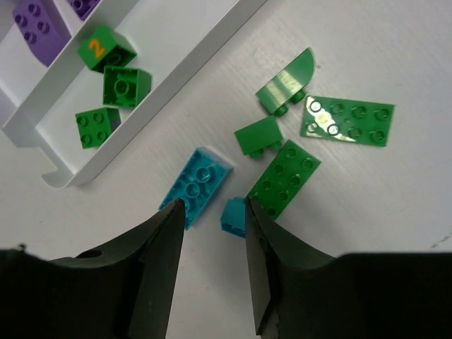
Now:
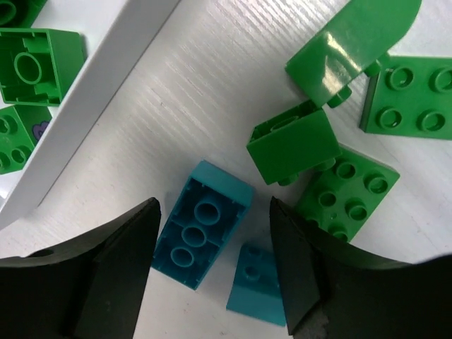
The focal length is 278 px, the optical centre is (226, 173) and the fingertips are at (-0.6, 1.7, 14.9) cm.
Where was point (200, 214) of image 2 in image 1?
[198, 175]
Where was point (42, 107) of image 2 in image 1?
[117, 111]
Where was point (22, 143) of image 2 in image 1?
[104, 129]
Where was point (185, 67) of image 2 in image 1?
[204, 96]
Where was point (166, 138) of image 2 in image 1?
[187, 136]
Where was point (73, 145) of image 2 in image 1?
[130, 136]
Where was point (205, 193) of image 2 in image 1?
[203, 161]
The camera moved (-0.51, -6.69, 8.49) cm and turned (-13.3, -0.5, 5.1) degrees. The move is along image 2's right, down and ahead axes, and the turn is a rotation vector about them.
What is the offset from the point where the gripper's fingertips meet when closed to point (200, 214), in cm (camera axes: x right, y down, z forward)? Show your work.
Match in image 1: (198, 175)
Lens distortion: small
Without the rotation = (198, 175) rotated by (13.3, 0.5, -5.1) degrees = (197, 112)
Disparity in y = 112 − 214 = -102 px
Pixels from centre = 112 − 173 = -61 px
Depth = (focal length × move down − pixels from centre × move ahead) ÷ disparity = (278 × (-6.69) − (-61) × 8.49) ÷ (-102) = (-1859.82 − (-517.89)) ÷ (-102) = -1341.93 ÷ (-102) = 13.2 cm
Right of the camera = (x − centre x) × depth ÷ focal length = (200 − 226) × 13.2 ÷ 278 = -1.2 cm
Down from the camera = (y − centre y) × depth ÷ focal length = (214 − 173) × 13.2 ÷ 278 = 1.9 cm
Offset = (right, down, depth) − fingertips = (-1.2, 1.9, 13.2) − (-0.6, 1.7, 14.9) = (-0.6, 0.2, -1.7) cm
If I closed now, would that point be between the fingertips? maybe
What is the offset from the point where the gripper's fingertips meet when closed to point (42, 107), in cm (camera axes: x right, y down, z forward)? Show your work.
Match in image 1: (117, 111)
Lens distortion: small
Without the rotation = (117, 111) rotated by (13.3, 0.5, -5.1) degrees = (103, 50)
Disparity in x = 103 − 42 = 61 px
Pixels from centre = 103 − 226 = -123 px
Depth = (focal length × move right − pixels from centre × move ahead) ÷ disparity = (278 × (-0.51) − (-123) × 8.49) ÷ 61 = (-141.78 − (-1044.27)) ÷ 61 = 902.49 ÷ 61 = 14.8 cm
Right of the camera ≈ -10.0 cm
Down from the camera ≈ -3.5 cm
Offset = (right, down, depth) − fingertips = (-10.0, -3.5, 14.8) − (-0.6, 1.7, 14.9) = (-9.4, -5.2, -0.1) cm
If I closed now, would that point be between the fingertips? no
